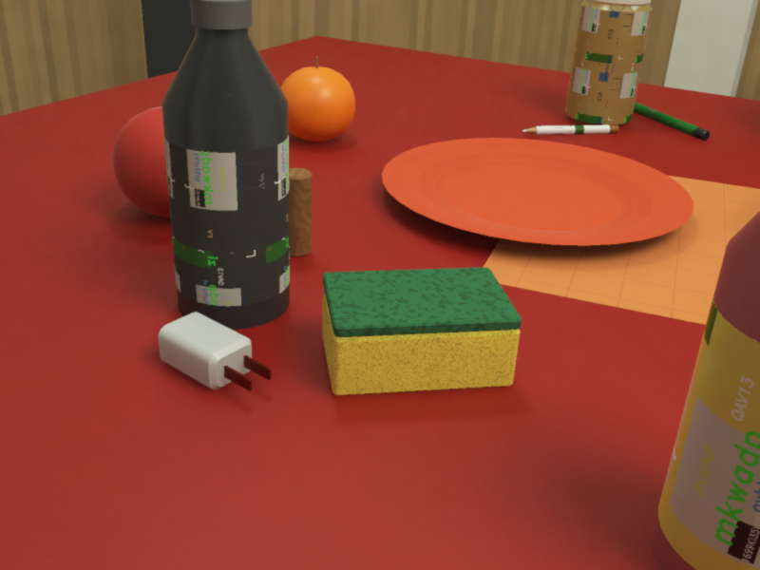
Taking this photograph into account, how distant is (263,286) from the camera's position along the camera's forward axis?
1.465ft

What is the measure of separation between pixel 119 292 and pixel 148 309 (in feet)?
0.098

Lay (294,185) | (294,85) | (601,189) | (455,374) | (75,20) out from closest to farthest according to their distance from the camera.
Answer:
(455,374) → (294,185) → (601,189) → (294,85) → (75,20)

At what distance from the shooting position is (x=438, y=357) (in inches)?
15.53

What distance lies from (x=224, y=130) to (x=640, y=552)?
0.267 m

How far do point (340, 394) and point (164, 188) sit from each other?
231 millimetres

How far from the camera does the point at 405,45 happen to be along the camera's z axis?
3439mm

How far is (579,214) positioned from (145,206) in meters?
0.321

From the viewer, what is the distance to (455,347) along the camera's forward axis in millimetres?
393

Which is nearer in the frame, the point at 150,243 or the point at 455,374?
the point at 455,374

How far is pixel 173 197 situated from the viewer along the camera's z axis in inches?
16.89

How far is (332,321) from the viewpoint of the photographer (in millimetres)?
389

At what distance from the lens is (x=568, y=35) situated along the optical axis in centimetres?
356.4

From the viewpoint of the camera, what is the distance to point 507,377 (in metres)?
0.407

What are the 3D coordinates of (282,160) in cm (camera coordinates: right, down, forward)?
(-5.2, -6.6, 42.8)

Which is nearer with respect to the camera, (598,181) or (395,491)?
(395,491)

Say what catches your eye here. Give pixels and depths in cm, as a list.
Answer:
- cylinder (300,212): 52.3 cm
- pen (672,122): 86.1 cm

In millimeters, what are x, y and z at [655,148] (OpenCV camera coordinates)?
(271, -134, 797)
